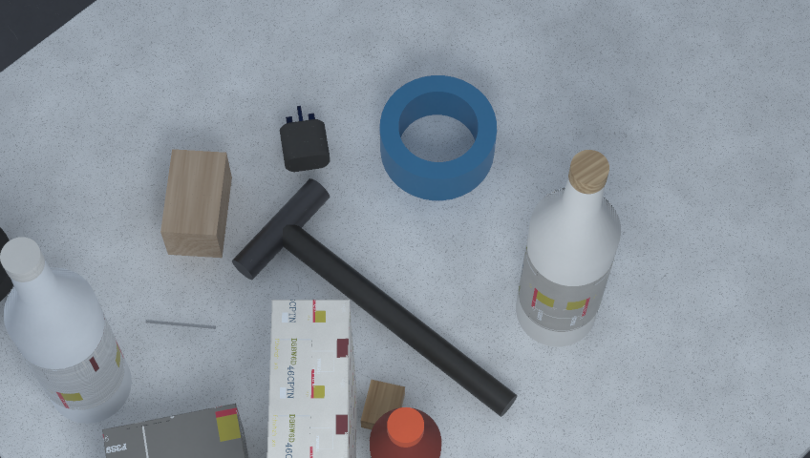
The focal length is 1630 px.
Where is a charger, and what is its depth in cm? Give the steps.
Position in the image: (304, 143)
Endpoints: (299, 106), (308, 169)
Size in pixels = √((308 − 299)² + (169 − 106)²) = 64 px
Real size ≈ 6.3 cm
Distance from the camera = focal length × real size ÷ size in pixels = 1630 × 6.3 ÷ 64 = 160.5 cm
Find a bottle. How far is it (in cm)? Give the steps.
Position in the image: (63, 336)
Endpoints: (18, 349), (101, 308)
Size in pixels = √((101 − 18)² + (349 − 308)²) = 93 px
Real size ≈ 7.3 cm
Distance from the camera = focal length × real size ÷ size in pixels = 1630 × 7.3 ÷ 93 = 127.9 cm
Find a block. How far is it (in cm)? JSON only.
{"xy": [380, 402], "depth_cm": 147.0}
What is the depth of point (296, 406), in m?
1.25
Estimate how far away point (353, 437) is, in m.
1.40
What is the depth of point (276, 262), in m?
1.55
